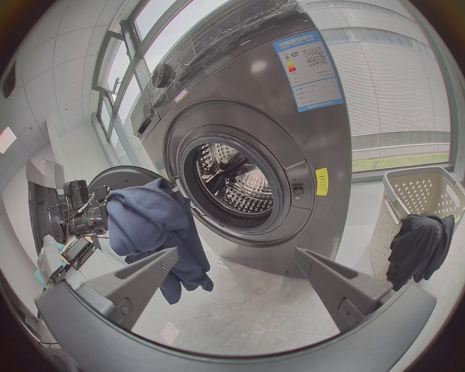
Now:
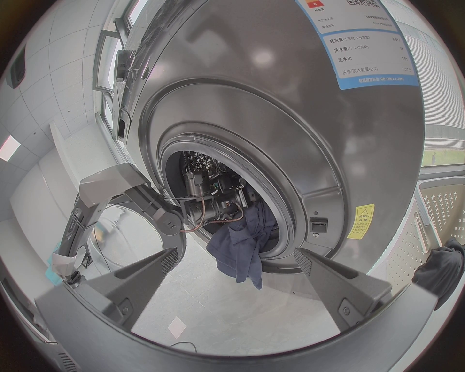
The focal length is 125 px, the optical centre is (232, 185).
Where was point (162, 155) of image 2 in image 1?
[185, 148]
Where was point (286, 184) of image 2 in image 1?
[275, 162]
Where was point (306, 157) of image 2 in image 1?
[284, 144]
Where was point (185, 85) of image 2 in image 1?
[218, 101]
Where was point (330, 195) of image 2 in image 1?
[301, 166]
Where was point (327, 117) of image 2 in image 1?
[293, 123]
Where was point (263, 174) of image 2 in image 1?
[261, 156]
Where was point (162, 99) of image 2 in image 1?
[196, 107]
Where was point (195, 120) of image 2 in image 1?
[220, 123]
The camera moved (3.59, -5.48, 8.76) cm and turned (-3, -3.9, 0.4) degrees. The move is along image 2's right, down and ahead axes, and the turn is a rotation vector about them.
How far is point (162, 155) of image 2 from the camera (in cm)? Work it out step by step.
Match in image 1: (185, 148)
Lens distortion: too large to triangulate
Estimated depth ≈ 22.7 cm
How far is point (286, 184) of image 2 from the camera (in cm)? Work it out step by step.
Match in image 1: (275, 162)
Lens distortion: small
With the camera's turn undone = (275, 162) rotated by (3, 3.9, -0.4) degrees = (285, 154)
Parallax in y = 154 − 184 = -30 px
Pixels from centre = 154 − 185 = -31 px
Depth = (focal length × move down − pixels from centre × move ahead) ÷ parallax = (125 × (-5.48) − (-31) × 8.76) ÷ (-30) = (-685 − (-271.56)) ÷ (-30) = -413.44 ÷ (-30) = 13.8 cm
